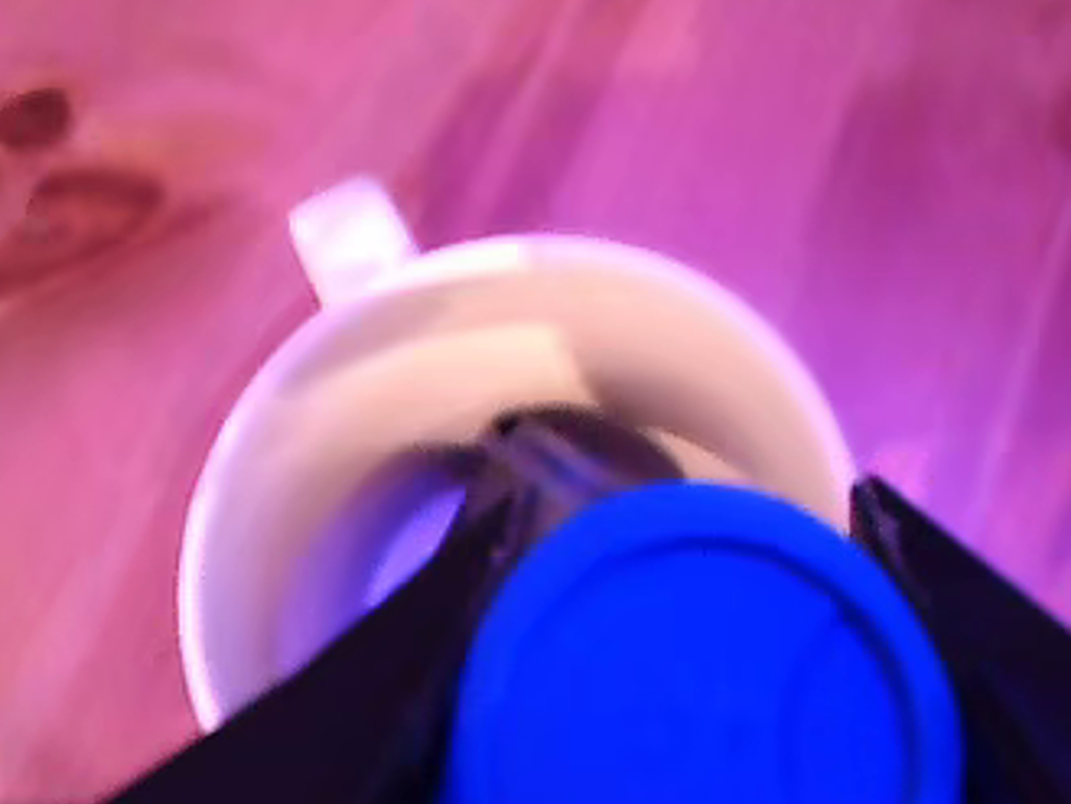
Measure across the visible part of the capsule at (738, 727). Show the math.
True size ≈ 2.9 cm
Endpoints: (450, 727), (958, 727)
Size in the image = 958 - 450 = 508 px
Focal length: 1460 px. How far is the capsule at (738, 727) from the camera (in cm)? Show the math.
Depth = focal length · true size / size in the image = 1460 · 2.9 / 508 = 8.3 cm
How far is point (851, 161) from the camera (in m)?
0.29
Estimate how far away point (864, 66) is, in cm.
30.0
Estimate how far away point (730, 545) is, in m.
0.09
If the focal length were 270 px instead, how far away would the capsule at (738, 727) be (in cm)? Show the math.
Depth = focal length · true size / size in the image = 270 · 2.9 / 508 = 1.5 cm
